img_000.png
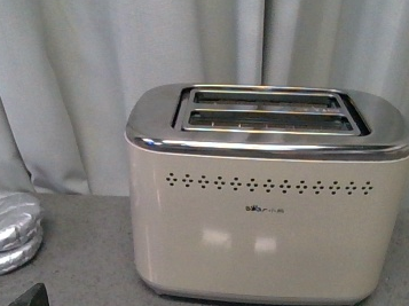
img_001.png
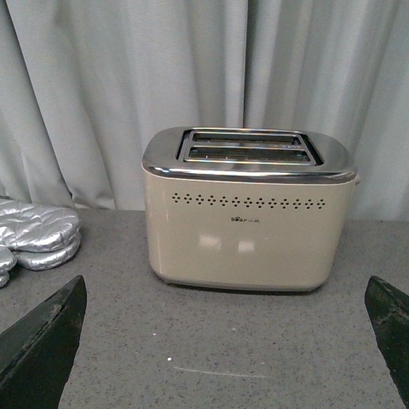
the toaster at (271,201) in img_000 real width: 23.3 cm
